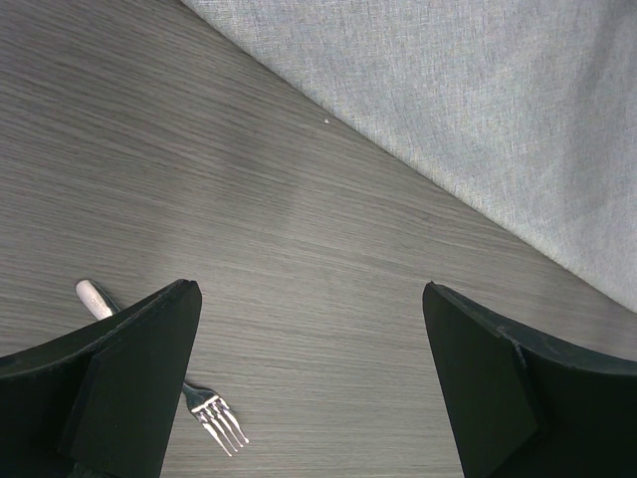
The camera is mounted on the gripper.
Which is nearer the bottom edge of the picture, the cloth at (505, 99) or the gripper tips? The gripper tips are closer to the bottom edge than the cloth at (505, 99).
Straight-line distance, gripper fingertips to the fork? The fingertips are 19.7 centimetres from the fork.
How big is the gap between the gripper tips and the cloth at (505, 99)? Looks like 25.5 centimetres.
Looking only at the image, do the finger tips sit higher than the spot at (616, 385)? Yes.
